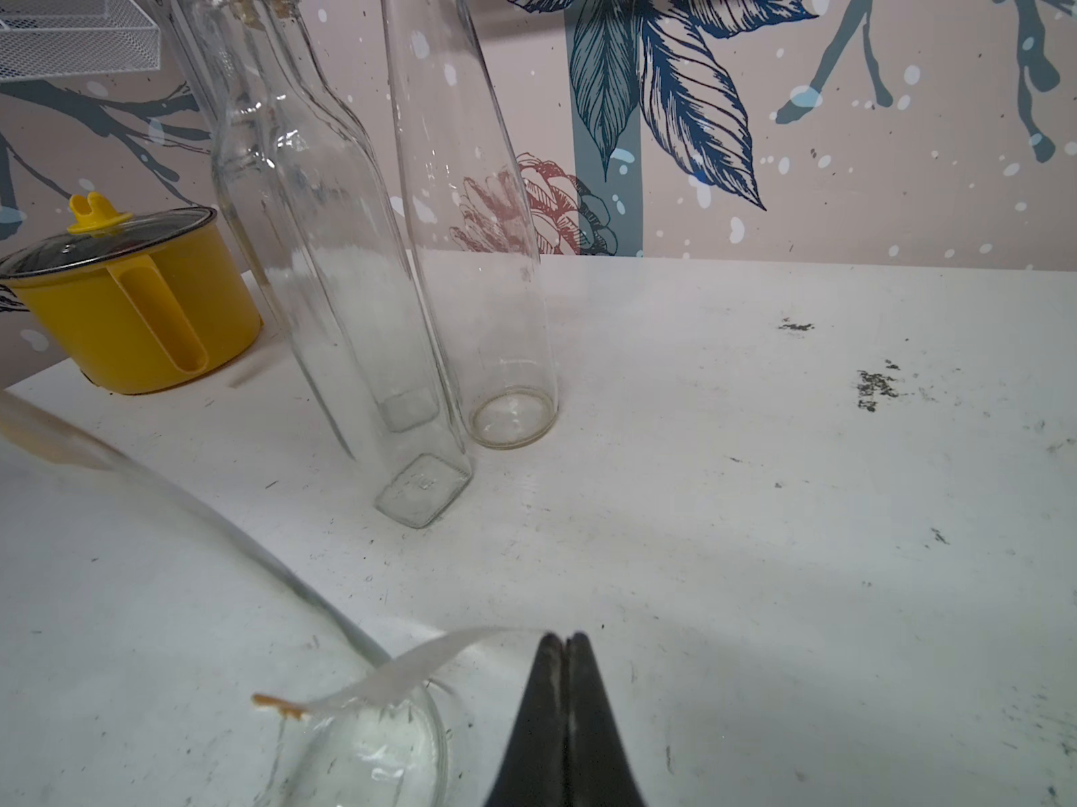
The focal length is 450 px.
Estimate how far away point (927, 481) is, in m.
0.26
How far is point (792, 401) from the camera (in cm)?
32.9
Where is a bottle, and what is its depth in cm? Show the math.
Location: (295, 172)
Opposite edges: (261, 279), (397, 231)
Span in pixels = sqrt((397 - 261)^2 + (279 - 231)^2) = 144 px
Real span: about 6.0 cm
Distance = focal length * real span / span in pixels = 450 * 6.0 / 144 = 18.8 cm
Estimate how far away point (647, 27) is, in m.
0.47
